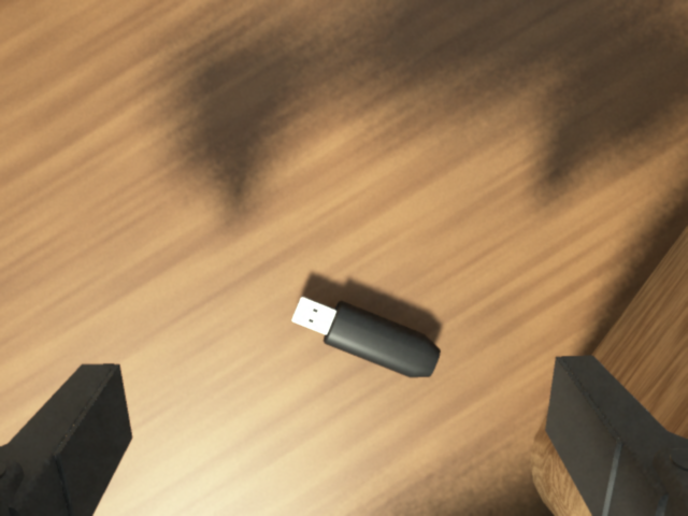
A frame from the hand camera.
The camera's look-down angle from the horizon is 86°.
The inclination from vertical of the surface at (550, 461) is 0°.
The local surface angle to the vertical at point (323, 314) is 89°.
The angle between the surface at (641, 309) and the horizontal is 90°.
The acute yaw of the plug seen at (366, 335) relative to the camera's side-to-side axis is 22°.
